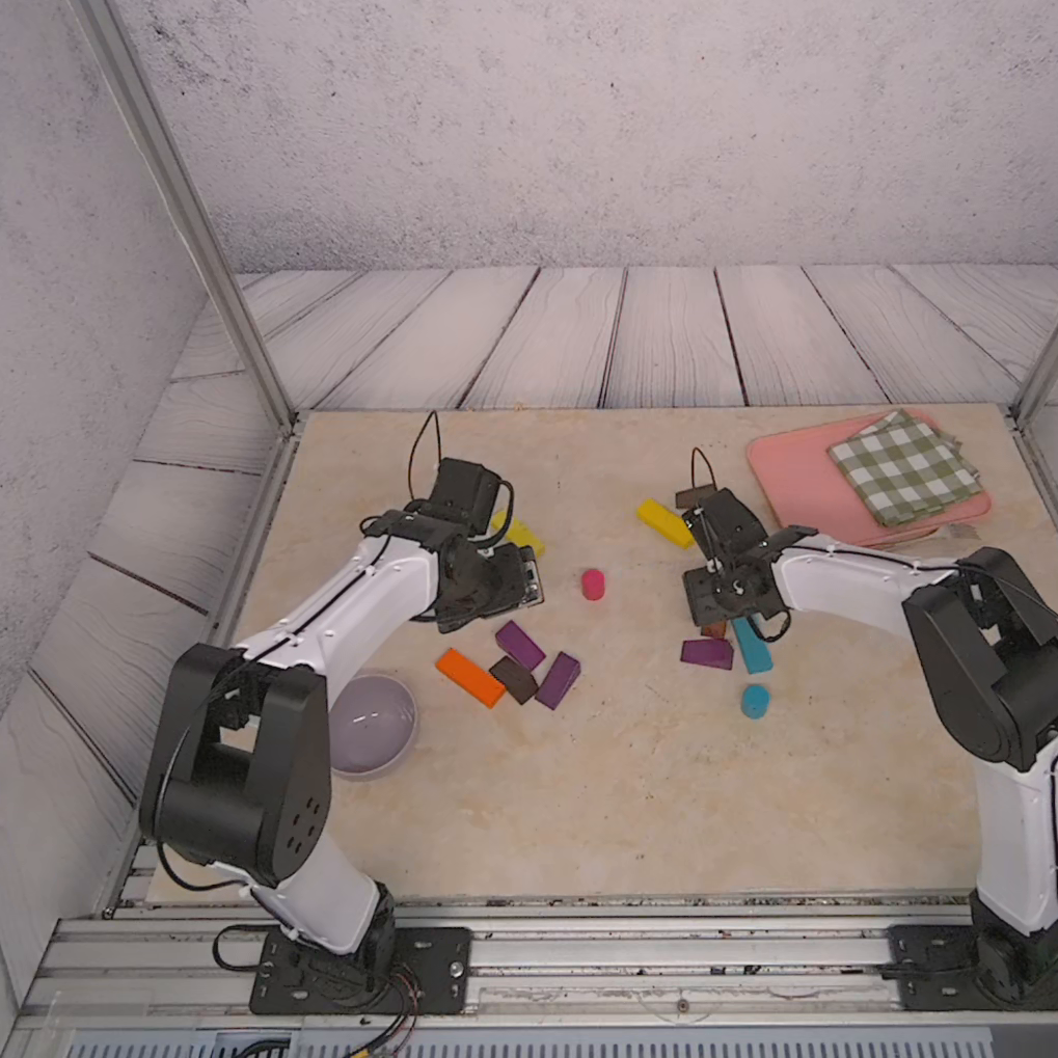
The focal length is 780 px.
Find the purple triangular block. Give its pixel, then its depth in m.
(516, 643), 0.973 m
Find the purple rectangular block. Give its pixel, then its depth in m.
(562, 677), 0.936 m
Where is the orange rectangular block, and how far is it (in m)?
(454, 663), 0.960 m
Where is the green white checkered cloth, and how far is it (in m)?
(906, 470), 1.139 m
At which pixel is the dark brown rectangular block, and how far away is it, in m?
(517, 682), 0.932 m
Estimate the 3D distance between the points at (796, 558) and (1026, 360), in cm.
72.1
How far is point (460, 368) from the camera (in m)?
1.212
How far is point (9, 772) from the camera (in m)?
0.712
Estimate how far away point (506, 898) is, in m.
0.813
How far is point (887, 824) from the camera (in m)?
0.839
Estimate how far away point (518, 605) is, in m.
0.820
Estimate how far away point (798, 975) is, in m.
0.756
